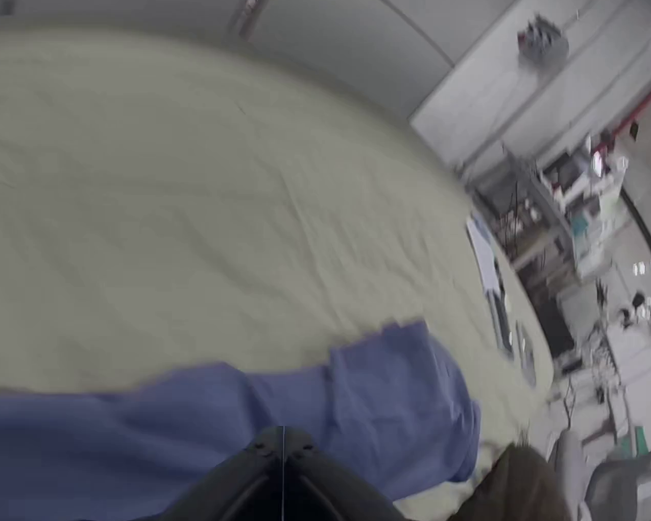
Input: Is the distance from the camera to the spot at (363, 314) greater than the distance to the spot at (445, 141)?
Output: nope
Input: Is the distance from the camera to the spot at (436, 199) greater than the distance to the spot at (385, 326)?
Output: yep
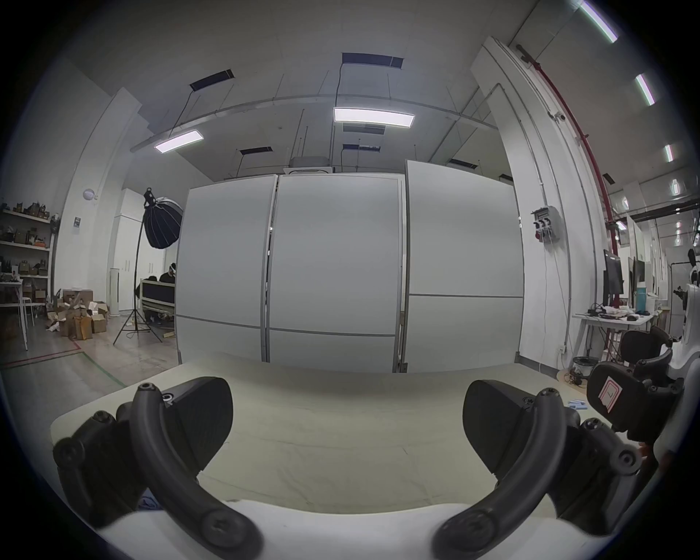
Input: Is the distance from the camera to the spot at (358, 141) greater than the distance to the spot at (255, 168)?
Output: nope
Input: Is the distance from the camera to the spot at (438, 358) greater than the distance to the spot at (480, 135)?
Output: nope
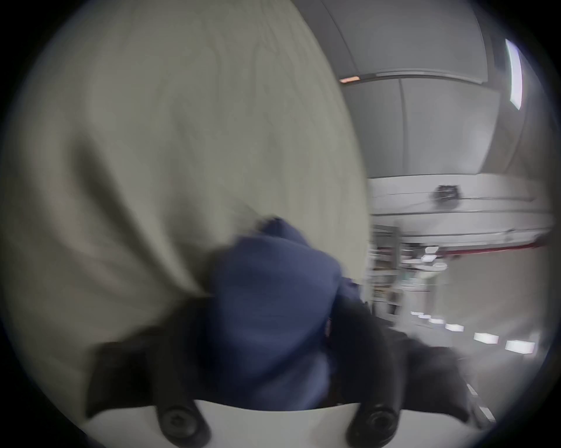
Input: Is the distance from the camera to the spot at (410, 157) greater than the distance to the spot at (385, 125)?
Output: yep
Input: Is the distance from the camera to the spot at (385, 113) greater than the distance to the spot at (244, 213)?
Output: yep
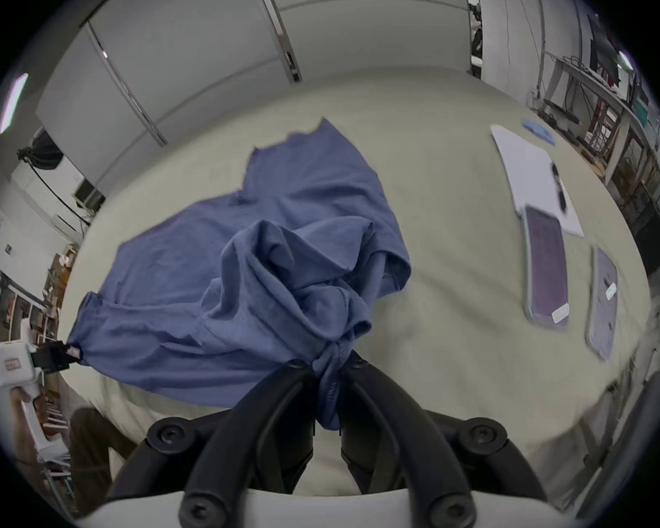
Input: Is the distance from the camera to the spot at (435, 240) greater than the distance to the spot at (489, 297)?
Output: yep
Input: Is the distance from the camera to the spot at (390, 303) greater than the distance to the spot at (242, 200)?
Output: nope
